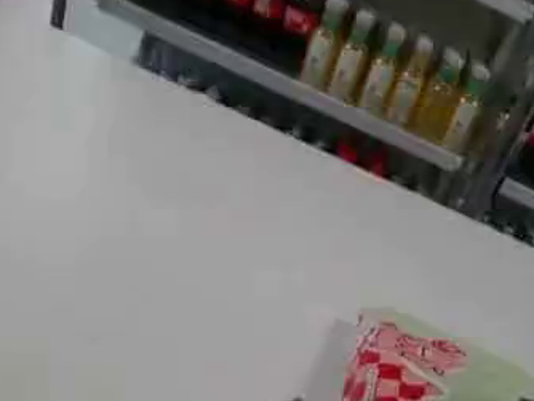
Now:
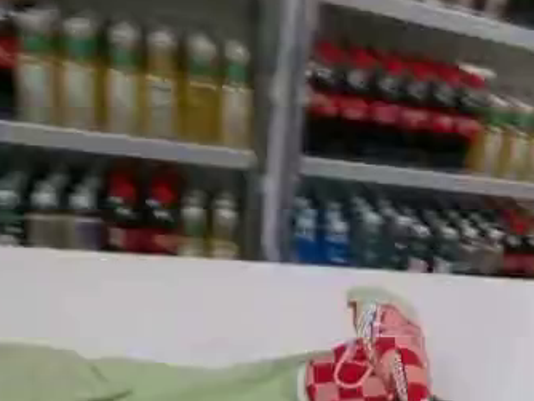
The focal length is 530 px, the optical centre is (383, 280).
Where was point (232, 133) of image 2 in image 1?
[452, 138]
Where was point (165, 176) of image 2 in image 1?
[379, 155]
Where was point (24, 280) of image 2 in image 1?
[352, 182]
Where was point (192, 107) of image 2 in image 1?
[425, 106]
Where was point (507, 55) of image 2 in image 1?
out of view
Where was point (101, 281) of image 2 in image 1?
[399, 202]
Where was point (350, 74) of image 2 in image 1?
out of view
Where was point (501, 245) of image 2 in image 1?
out of view
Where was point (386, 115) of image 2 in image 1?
out of view
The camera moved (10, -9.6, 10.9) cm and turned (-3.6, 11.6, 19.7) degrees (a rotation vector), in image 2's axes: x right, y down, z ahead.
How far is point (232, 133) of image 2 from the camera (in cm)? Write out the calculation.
In image 1: (452, 138)
Lens distortion: small
With the camera's turn undone = (452, 138) rotated by (3.6, -11.6, -19.7) degrees = (288, 105)
Disparity in x = 288 - 232 = 56 px
Pixels from centre = 288 - 383 = -95 px
Depth = (focal length · move right - pixels from centre · move ahead) / disparity = (530 · 10 - (-95) · 10.9) / 56 = (5300 - (-1035.5)) / 56 = 6335.5 / 56 = 113.1 cm
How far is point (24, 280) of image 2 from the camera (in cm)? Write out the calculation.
In image 1: (352, 182)
Lens distortion: small
With the camera's turn undone = (352, 182) rotated by (3.6, -11.6, -19.7) degrees = (203, 179)
Disparity in x = 203 - 24 = 179 px
Pixels from centre = 203 - 383 = -180 px
Depth = (focal length · move right - pixels from centre · move ahead) / disparity = (530 · 10 - (-180) · 10.9) / 179 = (5300 - (-1962)) / 179 = 7262 / 179 = 40.6 cm
